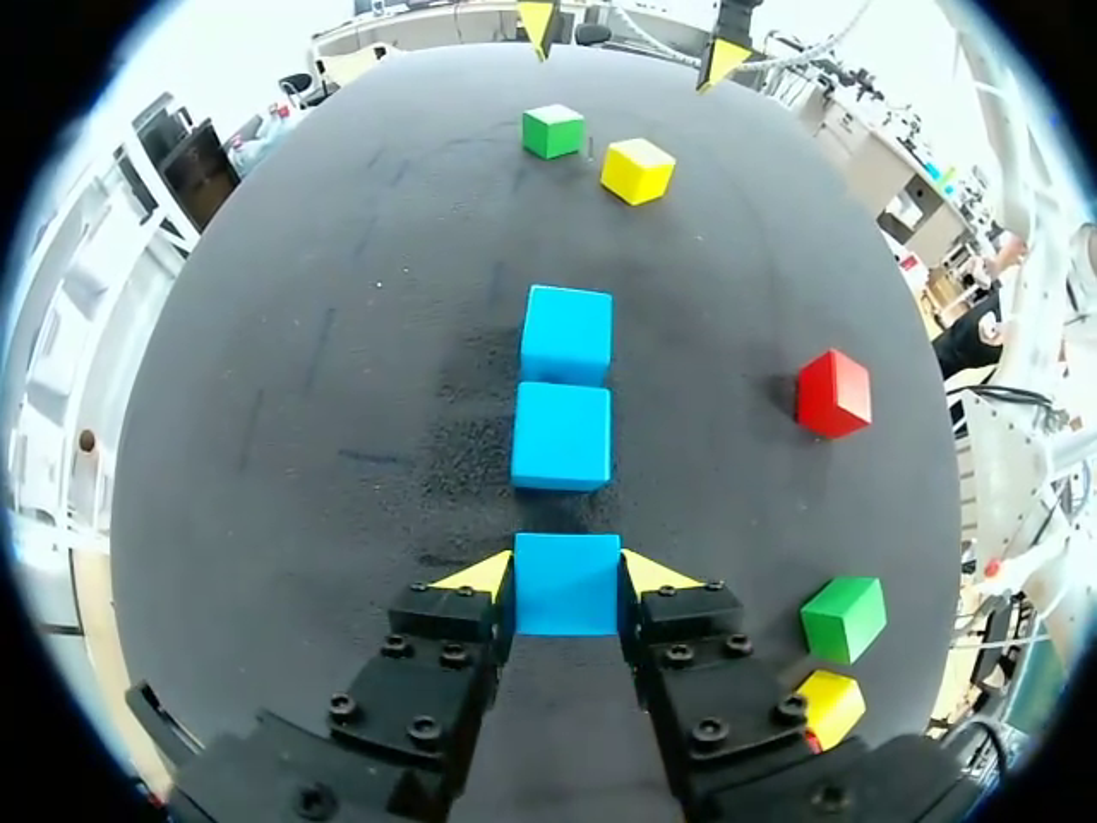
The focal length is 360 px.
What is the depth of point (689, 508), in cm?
13.8
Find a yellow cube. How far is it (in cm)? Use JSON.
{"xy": [638, 170], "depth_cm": 16.6}
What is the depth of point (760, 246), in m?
0.195
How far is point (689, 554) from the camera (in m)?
0.132
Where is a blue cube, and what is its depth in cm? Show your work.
Position in the image: (569, 321)
Endpoints: (524, 331), (611, 340)
Apparent size = √((611 − 524)² + (340 − 331)²) = 87 px
Physical size ≈ 3.1 cm
Distance from the camera = focal length × physical size / apparent size = 360 × 3.1 / 87 = 12.8 cm
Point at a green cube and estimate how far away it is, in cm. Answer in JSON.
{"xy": [554, 129], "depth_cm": 17.7}
